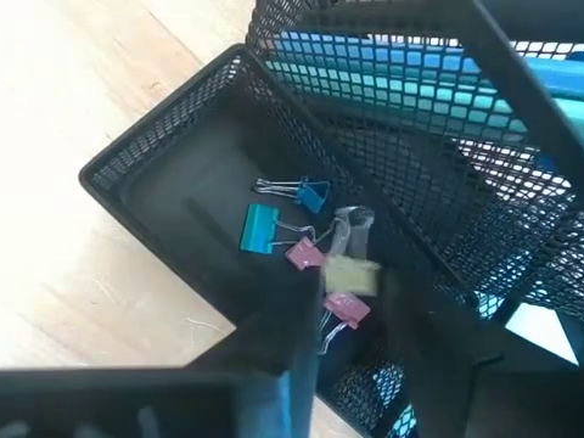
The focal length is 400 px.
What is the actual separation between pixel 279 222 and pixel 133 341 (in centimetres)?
6.0

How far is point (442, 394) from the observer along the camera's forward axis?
7.0cm

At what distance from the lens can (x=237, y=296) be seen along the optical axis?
13.6 centimetres

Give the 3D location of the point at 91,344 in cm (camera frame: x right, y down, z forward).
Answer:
(-6.2, 3.9, 12.8)

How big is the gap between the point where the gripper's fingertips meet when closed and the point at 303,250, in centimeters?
3.4

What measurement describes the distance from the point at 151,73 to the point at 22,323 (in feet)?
0.287

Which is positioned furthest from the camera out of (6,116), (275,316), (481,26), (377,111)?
(6,116)

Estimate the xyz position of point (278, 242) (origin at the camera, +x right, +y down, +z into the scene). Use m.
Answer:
(-0.005, 0.008, 0.139)

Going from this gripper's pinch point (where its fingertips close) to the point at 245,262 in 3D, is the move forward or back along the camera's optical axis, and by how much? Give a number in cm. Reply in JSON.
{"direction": "forward", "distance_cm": 3.0}

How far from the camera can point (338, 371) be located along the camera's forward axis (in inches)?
5.49

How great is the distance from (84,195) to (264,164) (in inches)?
2.26

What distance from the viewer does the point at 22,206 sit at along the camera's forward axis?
12.6cm

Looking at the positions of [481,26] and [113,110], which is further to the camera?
[113,110]

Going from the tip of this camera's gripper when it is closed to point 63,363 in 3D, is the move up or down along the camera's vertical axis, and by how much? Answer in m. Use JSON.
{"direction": "down", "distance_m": 0.025}

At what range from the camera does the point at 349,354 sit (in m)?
0.142

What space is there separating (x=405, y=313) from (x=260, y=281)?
0.201 ft

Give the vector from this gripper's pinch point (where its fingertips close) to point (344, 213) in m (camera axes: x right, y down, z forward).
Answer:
(-0.002, -0.021, 0.030)

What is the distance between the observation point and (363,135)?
112 mm

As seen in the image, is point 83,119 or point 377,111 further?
point 83,119

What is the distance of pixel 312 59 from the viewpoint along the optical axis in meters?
0.104

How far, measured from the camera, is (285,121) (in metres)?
0.123

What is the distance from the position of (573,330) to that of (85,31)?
22.7 cm

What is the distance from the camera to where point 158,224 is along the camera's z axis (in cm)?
13.2

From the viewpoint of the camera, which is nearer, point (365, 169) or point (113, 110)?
point (365, 169)

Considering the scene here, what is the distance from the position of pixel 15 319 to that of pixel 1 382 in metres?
0.103

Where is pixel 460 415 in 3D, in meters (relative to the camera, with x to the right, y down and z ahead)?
(0.027, 0.032, 0.062)

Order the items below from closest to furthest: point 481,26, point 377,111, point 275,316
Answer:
point 481,26
point 275,316
point 377,111
